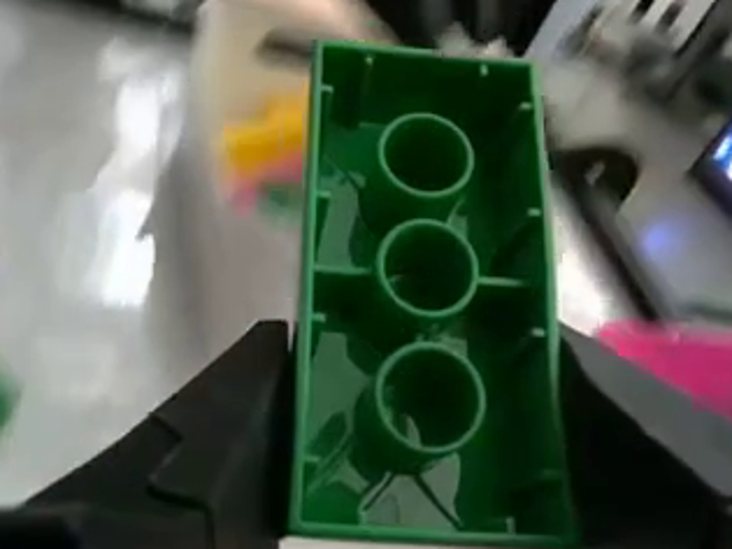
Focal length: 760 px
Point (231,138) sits 331mm from the camera.
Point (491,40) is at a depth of 319mm.
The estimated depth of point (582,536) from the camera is 85mm.
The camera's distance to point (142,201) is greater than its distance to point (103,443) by 106mm.
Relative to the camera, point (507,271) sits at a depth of 109mm.
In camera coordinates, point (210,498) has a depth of 61mm.
